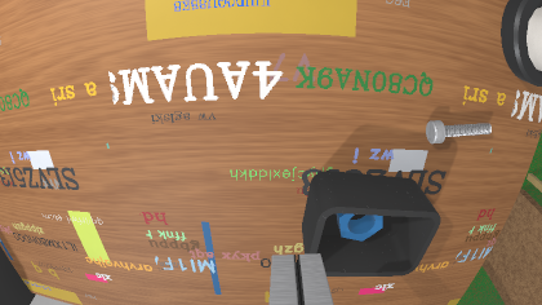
Can you tell if the bin located at x=376, y=199 is more than 36 centimetres away from the camera?
Nope
distance from camera to the nut located at x=358, y=226?
25.2 centimetres
Can you tell how far the spot at x=293, y=44 is from the camera?
19.8 centimetres
Along the viewing direction, how far away is the bolt located at x=440, y=131?
20.5 centimetres
Please tell me the depth of the spot at x=16, y=278 as seen from the camera.
32.8 centimetres
Please tell me the depth of the spot at x=23, y=189 as seen from the camera.
25.6 centimetres
